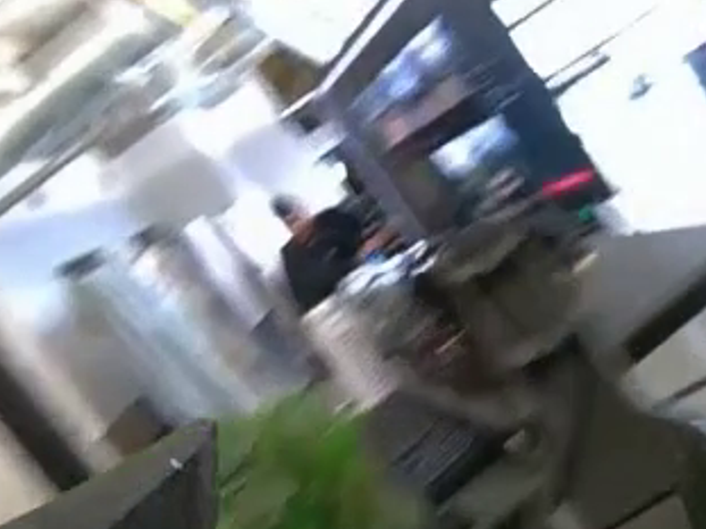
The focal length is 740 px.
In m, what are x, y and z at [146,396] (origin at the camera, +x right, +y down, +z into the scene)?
(-1.292, 0.831, 4.620)

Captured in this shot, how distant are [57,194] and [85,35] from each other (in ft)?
3.08

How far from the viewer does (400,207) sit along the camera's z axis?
1.34m

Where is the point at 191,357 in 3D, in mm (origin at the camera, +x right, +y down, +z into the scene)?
(-1020, 598, 4692)

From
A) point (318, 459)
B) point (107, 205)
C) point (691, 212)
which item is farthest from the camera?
point (107, 205)

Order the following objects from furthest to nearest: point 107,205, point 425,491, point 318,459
point 107,205, point 425,491, point 318,459

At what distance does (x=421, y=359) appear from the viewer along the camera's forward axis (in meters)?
1.13

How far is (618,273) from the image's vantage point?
3.455ft

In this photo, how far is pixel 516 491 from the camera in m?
0.86

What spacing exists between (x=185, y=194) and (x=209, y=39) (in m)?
0.94

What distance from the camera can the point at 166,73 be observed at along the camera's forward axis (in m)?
4.57

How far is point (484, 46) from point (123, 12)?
4.04 metres

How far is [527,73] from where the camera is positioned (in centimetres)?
87.9

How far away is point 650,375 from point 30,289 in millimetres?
3596

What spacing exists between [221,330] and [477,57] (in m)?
3.94

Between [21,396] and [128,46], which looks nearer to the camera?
[21,396]

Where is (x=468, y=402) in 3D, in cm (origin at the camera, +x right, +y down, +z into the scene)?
(16.2, 19.4, 101.1)

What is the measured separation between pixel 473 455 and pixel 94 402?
4.03 meters

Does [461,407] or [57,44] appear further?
[57,44]

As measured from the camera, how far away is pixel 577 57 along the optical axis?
4.34 metres

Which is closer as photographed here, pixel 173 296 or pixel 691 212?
pixel 691 212

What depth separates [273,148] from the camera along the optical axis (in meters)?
4.73

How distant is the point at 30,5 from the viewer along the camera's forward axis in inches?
172.37
